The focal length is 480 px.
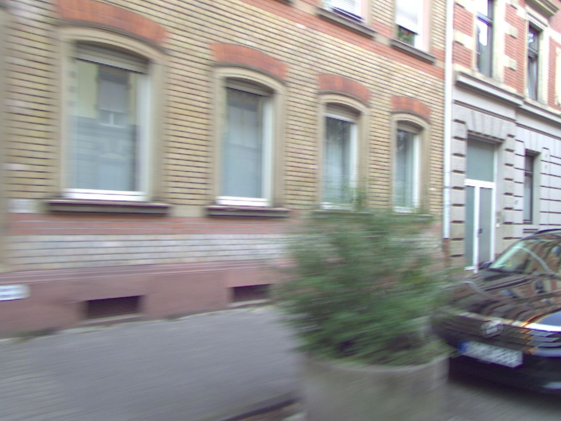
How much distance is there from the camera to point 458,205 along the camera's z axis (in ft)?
35.1

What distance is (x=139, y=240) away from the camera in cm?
621

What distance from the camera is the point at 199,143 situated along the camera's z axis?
6.73 metres

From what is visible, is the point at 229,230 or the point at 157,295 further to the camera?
the point at 229,230

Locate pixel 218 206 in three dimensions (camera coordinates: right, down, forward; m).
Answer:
(-0.89, -0.05, 6.81)

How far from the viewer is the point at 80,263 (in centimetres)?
572

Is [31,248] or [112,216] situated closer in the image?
[31,248]

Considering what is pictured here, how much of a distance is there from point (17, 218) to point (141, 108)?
2.06 metres

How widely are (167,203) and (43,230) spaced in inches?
59.2

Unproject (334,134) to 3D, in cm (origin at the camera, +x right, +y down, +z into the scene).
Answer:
(105, -144, 932)

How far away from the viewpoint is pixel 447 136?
10621mm

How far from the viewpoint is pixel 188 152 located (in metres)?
6.65

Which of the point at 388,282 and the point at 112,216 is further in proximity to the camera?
the point at 388,282

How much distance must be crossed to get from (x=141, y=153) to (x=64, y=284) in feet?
6.18

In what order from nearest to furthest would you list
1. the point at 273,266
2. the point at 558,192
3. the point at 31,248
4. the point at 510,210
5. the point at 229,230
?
the point at 273,266
the point at 31,248
the point at 229,230
the point at 510,210
the point at 558,192

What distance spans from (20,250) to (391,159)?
668 cm

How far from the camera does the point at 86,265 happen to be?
5.79m

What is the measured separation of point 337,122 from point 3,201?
19.8 ft

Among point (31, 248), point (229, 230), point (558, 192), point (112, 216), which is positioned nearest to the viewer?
point (31, 248)

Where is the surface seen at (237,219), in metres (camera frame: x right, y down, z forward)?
(-0.64, 0.13, 7.15)

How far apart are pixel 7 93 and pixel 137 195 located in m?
1.86

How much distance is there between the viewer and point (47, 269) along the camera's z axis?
5.45m

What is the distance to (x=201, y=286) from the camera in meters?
6.60
